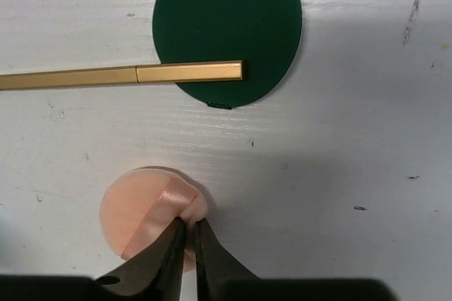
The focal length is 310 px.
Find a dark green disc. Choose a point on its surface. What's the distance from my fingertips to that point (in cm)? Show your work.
Where the fingertips would meet: pixel (190, 225), depth ≈ 14.9 cm
Dark green disc: pixel (254, 31), depth ≈ 10.3 cm
Forward = object depth - fingertip depth = 10.3 - 14.9 = -4.6 cm
Right of the fingertips ≈ 2.4 cm
Down from the fingertips ≈ -7.1 cm
Distance = √(forward² + right² + down²) = √((-4.6)² + 2.4² + (-7.1)²) = 8.8 cm
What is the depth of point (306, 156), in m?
0.122
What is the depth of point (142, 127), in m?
0.136
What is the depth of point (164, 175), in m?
0.139
